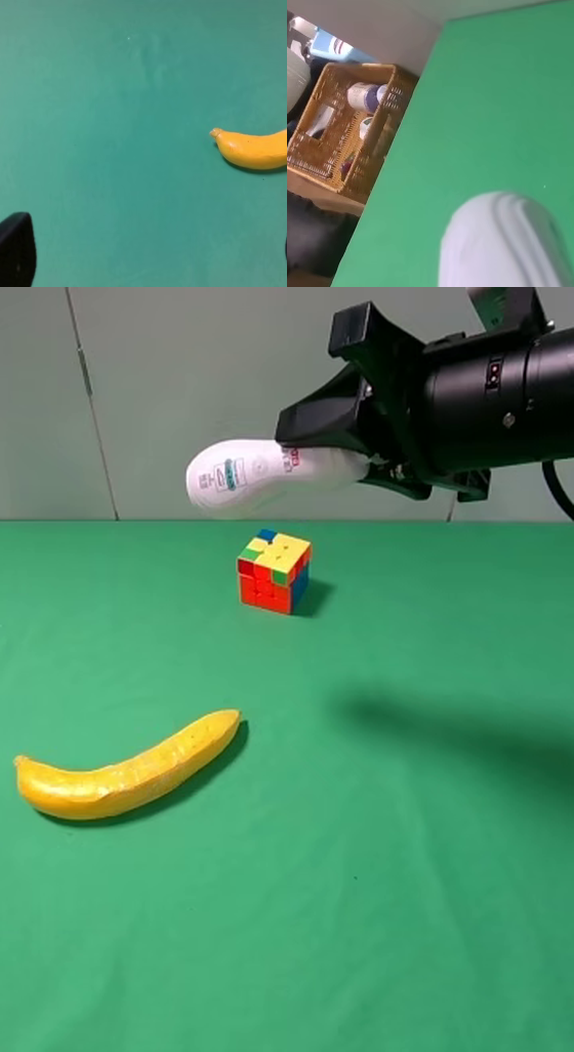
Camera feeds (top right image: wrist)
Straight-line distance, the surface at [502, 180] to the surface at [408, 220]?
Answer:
Roughly 5.6 in in a straight line.
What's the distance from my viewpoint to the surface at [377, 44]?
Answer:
Maybe 41.5 in.
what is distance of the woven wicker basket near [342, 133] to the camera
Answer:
Estimated at 63.9 in.
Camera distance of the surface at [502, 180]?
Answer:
It's about 21.7 in away.
